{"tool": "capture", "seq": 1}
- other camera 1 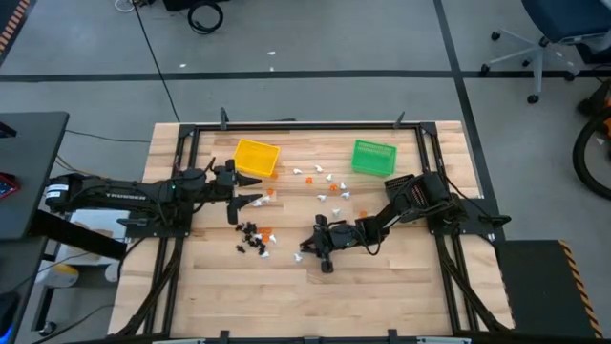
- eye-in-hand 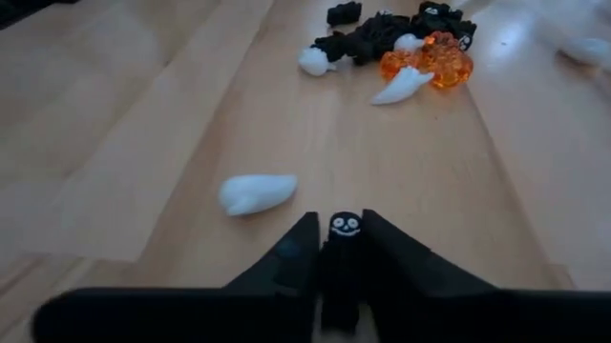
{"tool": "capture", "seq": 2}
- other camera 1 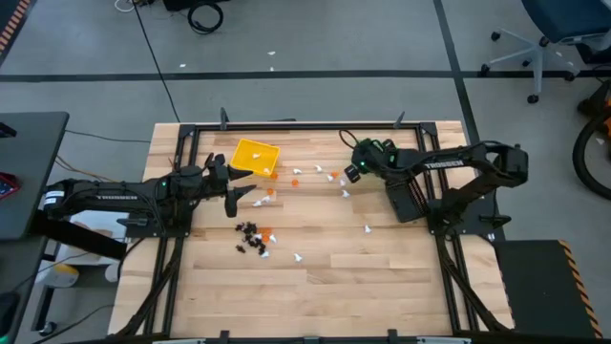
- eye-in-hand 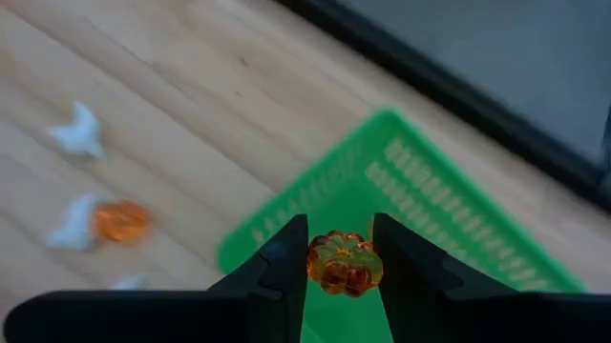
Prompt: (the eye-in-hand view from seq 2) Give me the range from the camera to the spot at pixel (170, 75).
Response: About 211 mm.

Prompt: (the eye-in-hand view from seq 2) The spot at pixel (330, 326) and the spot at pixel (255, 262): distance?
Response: Best guess: 117 mm.

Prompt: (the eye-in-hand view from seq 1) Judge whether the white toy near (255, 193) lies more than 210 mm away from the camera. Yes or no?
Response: No.

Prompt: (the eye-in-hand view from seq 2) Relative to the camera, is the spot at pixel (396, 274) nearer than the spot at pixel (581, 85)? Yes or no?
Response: Yes.

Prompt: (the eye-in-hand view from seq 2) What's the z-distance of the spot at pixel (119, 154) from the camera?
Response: Approximately 185 mm.

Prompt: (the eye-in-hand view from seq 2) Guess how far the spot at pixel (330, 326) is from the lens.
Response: Its depth is about 165 mm.

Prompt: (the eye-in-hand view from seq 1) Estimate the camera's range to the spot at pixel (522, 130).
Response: Somewhere near 147 mm.

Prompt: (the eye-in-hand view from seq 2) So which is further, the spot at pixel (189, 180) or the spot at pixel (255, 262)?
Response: The spot at pixel (189, 180) is deeper.

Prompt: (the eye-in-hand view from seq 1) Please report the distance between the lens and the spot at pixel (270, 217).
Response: The depth is 112 mm.

